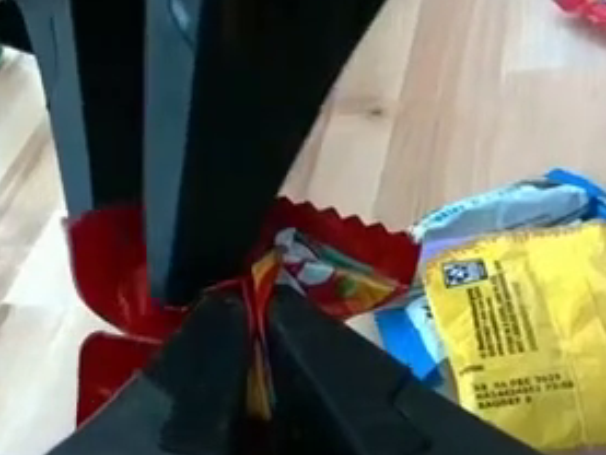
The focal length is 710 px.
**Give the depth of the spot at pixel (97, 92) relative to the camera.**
11.6 cm

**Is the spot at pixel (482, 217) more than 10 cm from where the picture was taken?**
yes

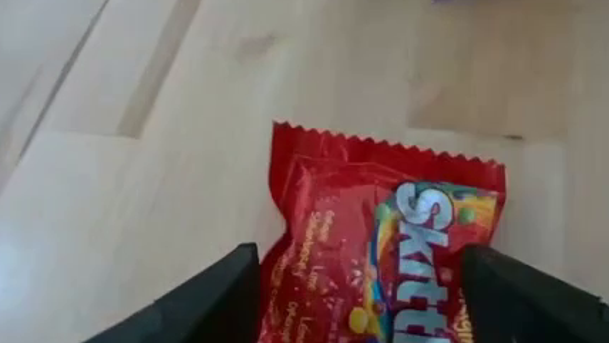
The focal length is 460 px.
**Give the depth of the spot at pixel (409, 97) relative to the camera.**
14.3 cm

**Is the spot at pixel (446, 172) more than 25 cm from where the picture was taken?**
no

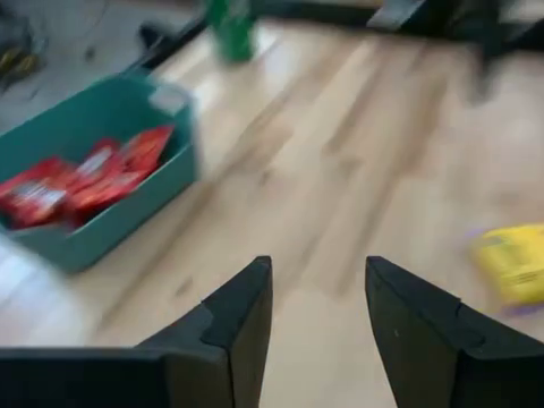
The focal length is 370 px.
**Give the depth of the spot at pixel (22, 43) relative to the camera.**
278.5 cm

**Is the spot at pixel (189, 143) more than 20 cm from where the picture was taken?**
yes

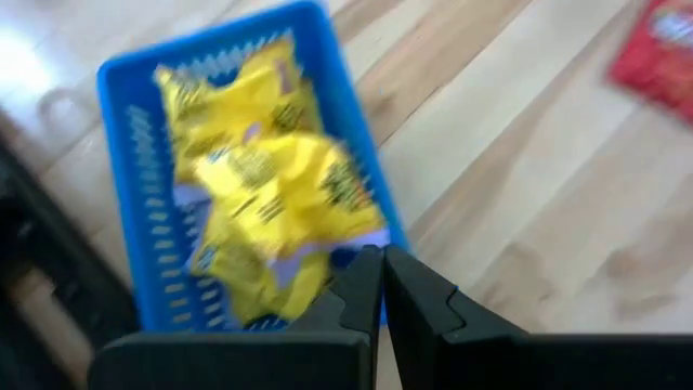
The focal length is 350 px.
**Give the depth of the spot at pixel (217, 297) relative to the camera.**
17.9 cm

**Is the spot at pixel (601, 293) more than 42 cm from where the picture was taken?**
no

